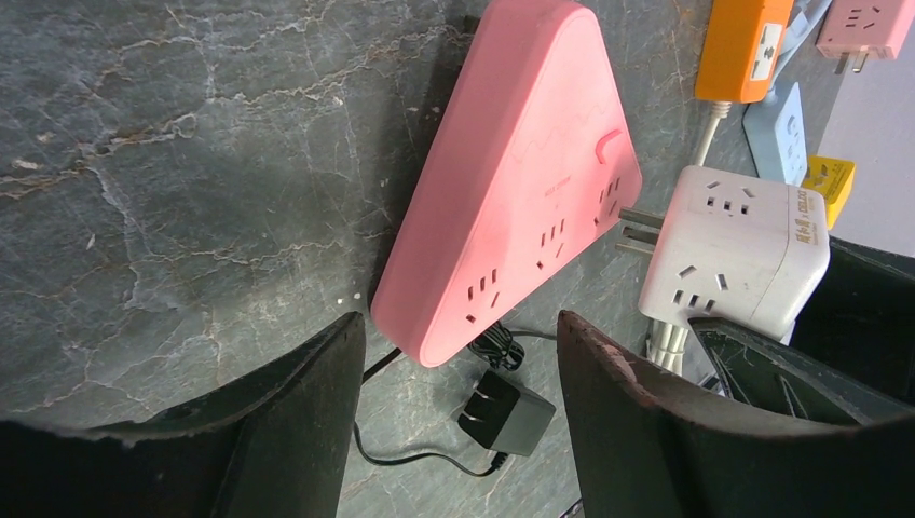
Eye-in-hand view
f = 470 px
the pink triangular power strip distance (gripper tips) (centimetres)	6
